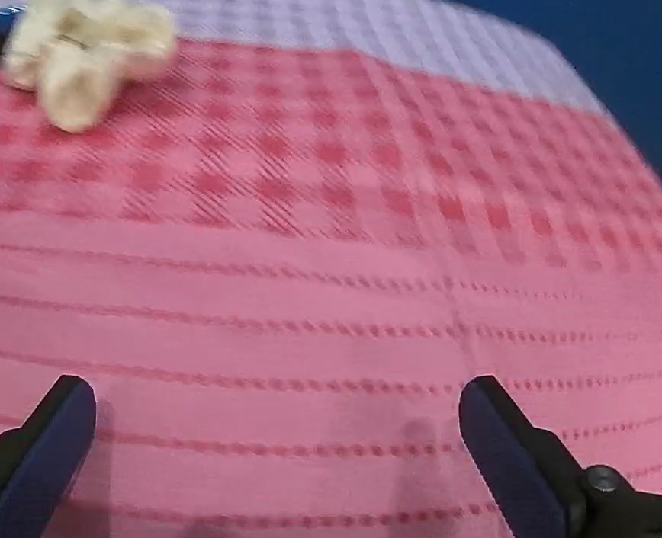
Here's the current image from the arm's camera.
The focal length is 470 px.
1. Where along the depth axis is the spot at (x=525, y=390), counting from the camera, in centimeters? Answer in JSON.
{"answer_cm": 15.7}
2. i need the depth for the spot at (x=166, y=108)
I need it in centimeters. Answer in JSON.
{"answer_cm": 21.1}
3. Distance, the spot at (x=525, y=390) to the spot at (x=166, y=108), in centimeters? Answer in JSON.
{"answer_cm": 20.1}
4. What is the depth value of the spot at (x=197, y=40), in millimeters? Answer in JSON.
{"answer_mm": 265}
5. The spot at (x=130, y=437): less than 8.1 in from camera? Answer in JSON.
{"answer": true}
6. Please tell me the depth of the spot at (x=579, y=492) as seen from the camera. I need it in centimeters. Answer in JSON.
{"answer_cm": 6.8}
